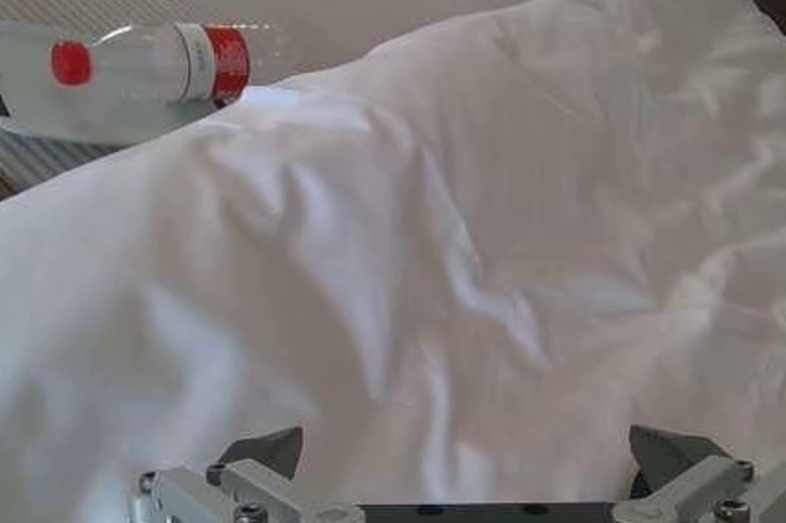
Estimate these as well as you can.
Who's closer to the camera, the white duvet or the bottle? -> The white duvet sits closer.
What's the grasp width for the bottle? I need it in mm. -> roughly 61 mm
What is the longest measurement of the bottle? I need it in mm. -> About 202 mm, I think.
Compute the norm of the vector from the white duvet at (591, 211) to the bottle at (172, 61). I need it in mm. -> About 352 mm.
